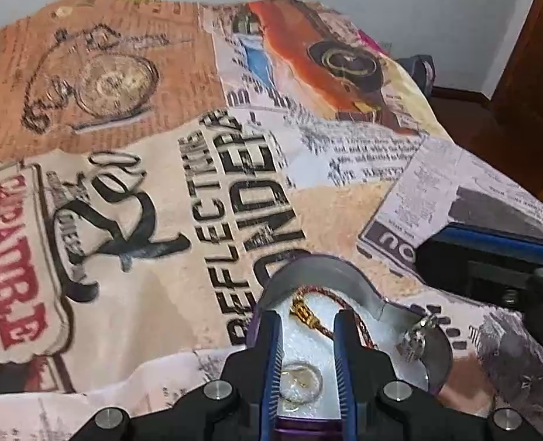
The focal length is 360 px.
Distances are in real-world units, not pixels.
From pixel <346, 38> to pixel <487, 331> it is 65.7 cm.
Pixel <195, 27> lies at roughly 60.7 cm from the camera.
The camera is separated from pixel <487, 331> by 18.9 cm.
Measured from the camera, pixel <436, 376> is 14.2 cm away.
